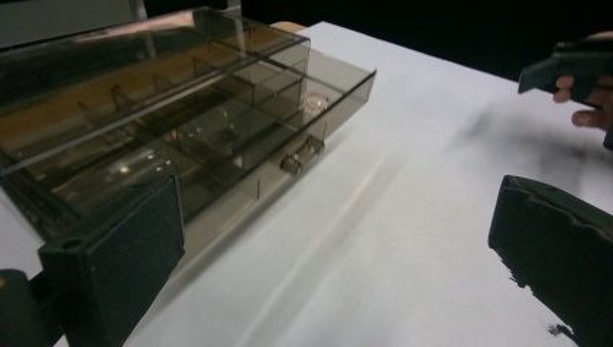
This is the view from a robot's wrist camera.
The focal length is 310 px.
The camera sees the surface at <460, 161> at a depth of 339 mm.
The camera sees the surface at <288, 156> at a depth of 187 mm.
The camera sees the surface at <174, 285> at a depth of 212 mm.
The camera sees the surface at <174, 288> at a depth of 211 mm.
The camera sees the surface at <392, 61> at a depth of 519 mm.
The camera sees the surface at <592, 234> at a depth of 60 mm.
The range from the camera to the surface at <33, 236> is 228 mm.
